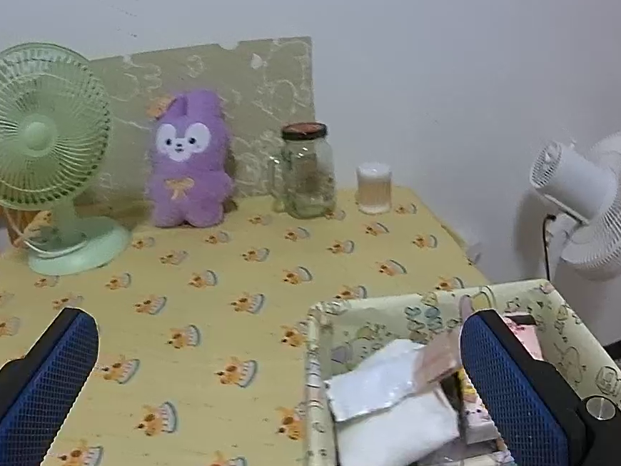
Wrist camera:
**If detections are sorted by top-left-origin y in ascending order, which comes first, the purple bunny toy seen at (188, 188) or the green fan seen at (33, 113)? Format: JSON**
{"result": "the green fan"}

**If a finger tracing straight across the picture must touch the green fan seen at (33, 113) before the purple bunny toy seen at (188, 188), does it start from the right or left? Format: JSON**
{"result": "left"}

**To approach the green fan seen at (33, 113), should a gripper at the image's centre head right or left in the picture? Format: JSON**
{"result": "left"}

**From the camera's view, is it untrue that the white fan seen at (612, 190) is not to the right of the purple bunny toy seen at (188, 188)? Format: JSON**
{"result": "yes"}

